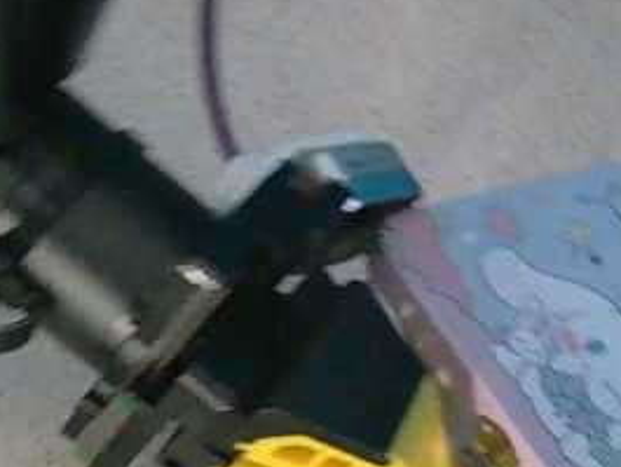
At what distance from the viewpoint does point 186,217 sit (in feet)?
0.78

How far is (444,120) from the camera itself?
1.595 feet

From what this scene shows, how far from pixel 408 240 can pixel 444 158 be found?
0.557 feet

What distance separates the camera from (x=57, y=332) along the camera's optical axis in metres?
0.24

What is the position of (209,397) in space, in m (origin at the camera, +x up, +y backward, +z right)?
(-0.041, -0.227, -0.025)

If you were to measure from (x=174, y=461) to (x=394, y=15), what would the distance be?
0.36 metres

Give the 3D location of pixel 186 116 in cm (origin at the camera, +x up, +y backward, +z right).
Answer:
(5.6, -45.6, -6.0)

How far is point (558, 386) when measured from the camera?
0.905 feet

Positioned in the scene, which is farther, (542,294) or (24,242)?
(542,294)

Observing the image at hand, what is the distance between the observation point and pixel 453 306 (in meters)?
0.29

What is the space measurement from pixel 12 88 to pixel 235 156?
22.7cm

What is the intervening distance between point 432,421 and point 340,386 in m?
0.03

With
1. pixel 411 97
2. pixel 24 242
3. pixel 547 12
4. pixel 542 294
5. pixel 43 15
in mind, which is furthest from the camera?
pixel 547 12

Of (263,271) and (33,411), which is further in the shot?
(33,411)

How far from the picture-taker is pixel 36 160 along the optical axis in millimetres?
232

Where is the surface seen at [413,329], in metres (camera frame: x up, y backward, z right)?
(-0.031, -0.289, 0.033)

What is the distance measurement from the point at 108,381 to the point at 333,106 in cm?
26.9

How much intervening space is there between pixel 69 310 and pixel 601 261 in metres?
0.18

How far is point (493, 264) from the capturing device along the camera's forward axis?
0.31 meters

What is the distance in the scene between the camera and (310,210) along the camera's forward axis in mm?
247

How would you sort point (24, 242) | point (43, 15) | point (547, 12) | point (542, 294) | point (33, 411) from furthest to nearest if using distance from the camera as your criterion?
point (547, 12) > point (33, 411) > point (542, 294) > point (24, 242) > point (43, 15)

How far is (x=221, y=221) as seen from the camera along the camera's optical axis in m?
0.24

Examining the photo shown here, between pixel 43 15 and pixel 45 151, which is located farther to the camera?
pixel 45 151
